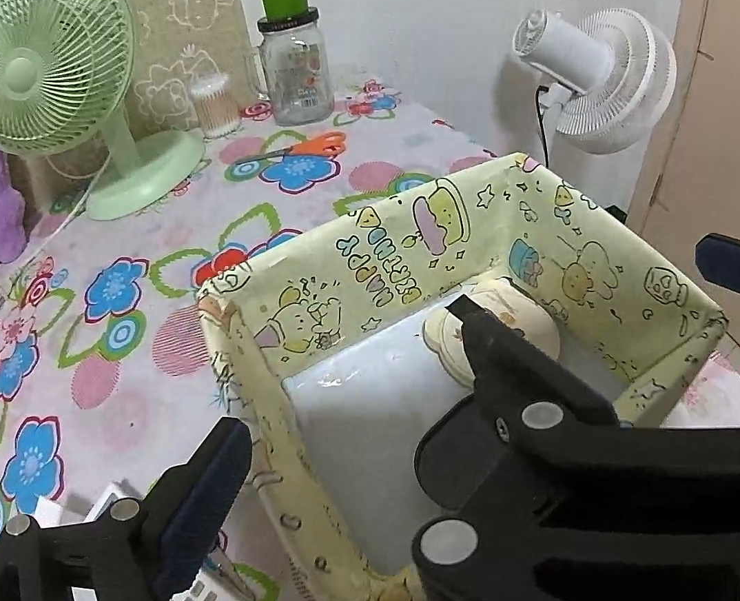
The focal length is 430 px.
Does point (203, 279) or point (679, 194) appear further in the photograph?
point (679, 194)

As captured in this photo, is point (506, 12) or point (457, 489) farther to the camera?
point (506, 12)

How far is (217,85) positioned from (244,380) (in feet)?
1.477

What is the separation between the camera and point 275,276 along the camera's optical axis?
0.196 metres

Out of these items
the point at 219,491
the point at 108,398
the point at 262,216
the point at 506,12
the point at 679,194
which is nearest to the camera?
the point at 219,491

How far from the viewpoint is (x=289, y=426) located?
0.625 ft

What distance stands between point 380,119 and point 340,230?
1.080 feet

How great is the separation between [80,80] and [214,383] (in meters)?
0.292

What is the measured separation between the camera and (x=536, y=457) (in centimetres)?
5.9

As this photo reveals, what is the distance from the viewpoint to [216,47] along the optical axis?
0.488m

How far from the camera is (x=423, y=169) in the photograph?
396mm

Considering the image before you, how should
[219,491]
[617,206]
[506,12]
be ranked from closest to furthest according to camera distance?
[219,491] → [506,12] → [617,206]

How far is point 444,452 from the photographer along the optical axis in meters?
0.196

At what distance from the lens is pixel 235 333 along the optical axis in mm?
189

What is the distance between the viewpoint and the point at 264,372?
0.670 ft

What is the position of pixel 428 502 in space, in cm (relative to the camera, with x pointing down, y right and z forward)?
(10.2, 2.8, 19.6)

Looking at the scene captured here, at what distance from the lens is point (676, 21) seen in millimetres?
707

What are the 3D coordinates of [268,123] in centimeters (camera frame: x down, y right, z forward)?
(-23.0, -13.6, 50.9)

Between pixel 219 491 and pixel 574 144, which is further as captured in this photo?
pixel 574 144

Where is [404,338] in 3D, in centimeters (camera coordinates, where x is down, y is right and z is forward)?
(2.3, 2.1, 26.1)

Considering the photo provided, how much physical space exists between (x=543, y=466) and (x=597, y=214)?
0.566ft

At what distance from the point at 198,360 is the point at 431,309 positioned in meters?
0.165

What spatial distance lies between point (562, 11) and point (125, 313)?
899mm
